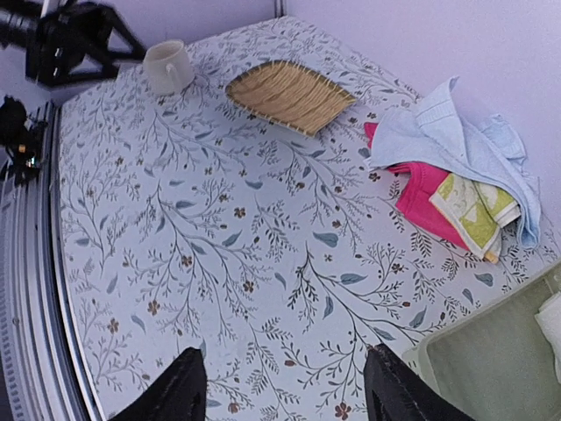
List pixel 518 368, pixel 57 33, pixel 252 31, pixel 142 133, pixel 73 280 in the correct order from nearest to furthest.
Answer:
1. pixel 57 33
2. pixel 518 368
3. pixel 73 280
4. pixel 142 133
5. pixel 252 31

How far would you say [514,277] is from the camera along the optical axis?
321 mm

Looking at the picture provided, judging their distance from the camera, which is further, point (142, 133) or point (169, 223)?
point (142, 133)

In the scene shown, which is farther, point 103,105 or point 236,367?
point 103,105

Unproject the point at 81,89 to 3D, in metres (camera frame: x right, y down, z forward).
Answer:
(-0.551, -0.325, 0.647)

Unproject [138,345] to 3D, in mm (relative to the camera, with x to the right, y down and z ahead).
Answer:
(-173, 164, 305)

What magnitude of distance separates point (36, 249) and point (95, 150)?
21.8cm

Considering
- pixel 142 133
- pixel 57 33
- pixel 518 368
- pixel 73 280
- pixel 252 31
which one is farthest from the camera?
pixel 252 31

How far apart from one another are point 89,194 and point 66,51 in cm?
29.6

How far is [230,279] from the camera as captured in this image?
349 millimetres

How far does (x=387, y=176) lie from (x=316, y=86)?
0.219 meters

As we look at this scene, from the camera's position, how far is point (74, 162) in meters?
0.478

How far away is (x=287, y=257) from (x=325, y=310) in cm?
8.1

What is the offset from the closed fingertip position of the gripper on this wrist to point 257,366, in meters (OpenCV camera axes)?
(-0.028, 0.118, 0.200)

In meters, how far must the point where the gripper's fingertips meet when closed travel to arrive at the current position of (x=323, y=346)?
0.235

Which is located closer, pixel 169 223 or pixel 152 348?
pixel 152 348

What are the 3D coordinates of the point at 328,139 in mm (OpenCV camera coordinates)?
(74, -110, 467)

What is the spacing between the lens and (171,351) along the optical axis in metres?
0.302

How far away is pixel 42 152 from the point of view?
503 millimetres

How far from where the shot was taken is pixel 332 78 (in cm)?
56.5

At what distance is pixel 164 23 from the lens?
666 mm

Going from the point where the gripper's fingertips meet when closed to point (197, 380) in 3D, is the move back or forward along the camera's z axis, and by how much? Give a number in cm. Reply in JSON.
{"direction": "back", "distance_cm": 2.2}

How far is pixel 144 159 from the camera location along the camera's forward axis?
0.467 metres

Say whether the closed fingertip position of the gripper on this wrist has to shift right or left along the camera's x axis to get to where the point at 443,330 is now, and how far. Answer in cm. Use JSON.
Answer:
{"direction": "right", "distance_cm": 14.5}

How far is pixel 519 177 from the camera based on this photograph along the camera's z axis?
327mm

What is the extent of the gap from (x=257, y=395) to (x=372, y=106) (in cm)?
49.3

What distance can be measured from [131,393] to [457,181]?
480 millimetres
